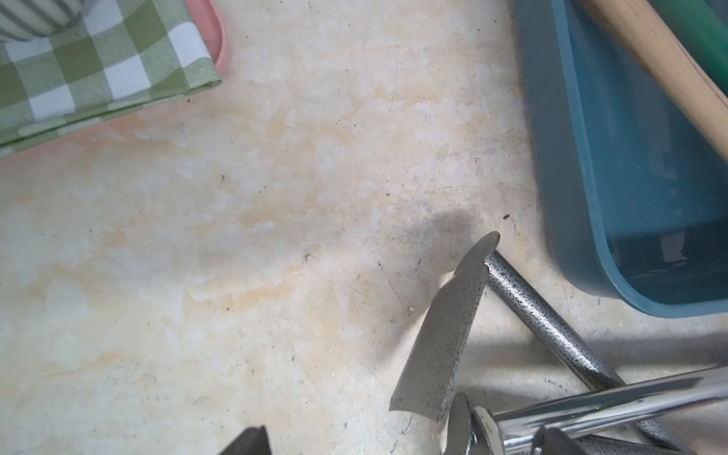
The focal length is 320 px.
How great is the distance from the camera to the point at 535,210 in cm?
24.6

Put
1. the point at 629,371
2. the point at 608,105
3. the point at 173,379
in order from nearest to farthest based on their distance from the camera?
the point at 173,379 < the point at 629,371 < the point at 608,105

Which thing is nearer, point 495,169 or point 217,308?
point 217,308

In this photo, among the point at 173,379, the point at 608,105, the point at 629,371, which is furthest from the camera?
the point at 608,105

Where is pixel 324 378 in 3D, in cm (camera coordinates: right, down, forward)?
(-2.6, 9.8, 21.8)

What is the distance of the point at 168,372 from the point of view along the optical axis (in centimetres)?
21.3

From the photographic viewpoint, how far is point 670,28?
0.706 ft

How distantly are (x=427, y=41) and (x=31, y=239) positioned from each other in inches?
11.61

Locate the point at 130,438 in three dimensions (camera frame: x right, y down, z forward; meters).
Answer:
(-0.145, 0.124, 0.206)

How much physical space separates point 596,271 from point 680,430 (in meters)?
0.185

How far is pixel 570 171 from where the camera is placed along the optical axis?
7.50 inches

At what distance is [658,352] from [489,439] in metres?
0.187

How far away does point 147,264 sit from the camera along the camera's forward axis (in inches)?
8.72

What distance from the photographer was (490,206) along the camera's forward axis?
0.800 ft

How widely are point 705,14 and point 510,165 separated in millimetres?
148

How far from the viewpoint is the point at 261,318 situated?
0.221m

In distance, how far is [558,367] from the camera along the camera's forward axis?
0.758 feet

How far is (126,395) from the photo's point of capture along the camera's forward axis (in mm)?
209

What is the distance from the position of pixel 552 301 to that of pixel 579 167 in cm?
10.7

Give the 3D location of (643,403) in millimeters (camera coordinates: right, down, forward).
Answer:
(182, 107, 188)

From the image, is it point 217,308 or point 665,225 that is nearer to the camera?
point 217,308

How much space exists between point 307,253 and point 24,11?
0.192m

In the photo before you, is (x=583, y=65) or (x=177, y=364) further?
(x=583, y=65)
